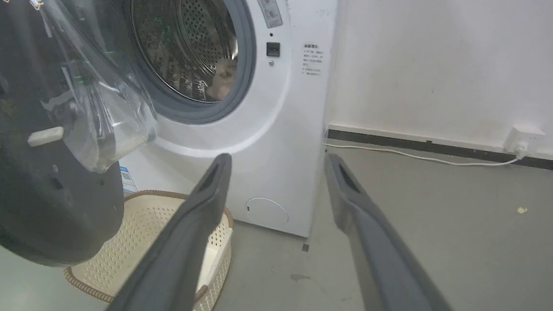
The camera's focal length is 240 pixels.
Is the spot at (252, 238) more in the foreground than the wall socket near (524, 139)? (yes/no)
yes
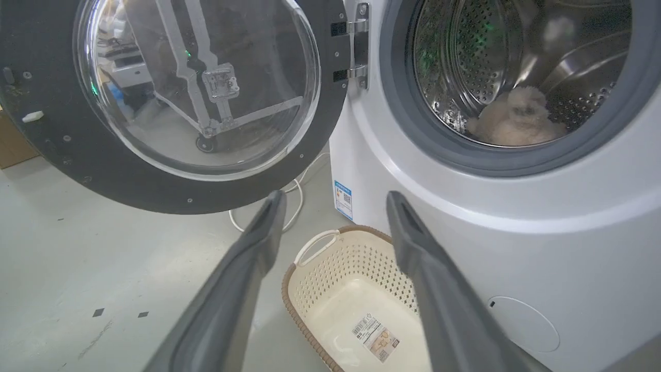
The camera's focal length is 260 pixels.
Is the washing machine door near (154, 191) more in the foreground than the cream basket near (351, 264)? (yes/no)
yes
